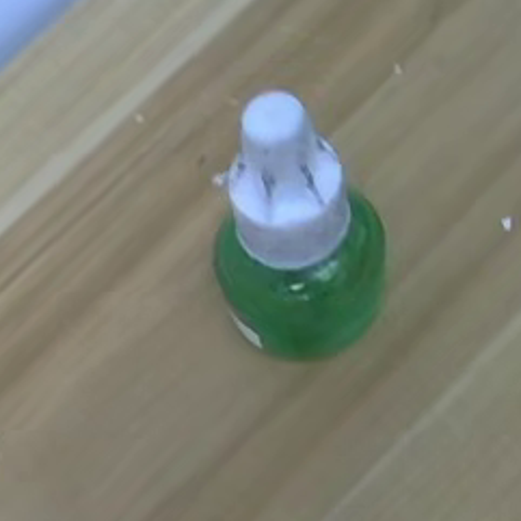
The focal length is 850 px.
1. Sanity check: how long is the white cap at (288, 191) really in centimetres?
4.0 centimetres.
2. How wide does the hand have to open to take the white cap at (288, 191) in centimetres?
I'd put it at 2.5 centimetres.
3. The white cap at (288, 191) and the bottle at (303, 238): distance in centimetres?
That's roughly 1.3 centimetres.
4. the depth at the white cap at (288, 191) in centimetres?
About 18.4 centimetres.
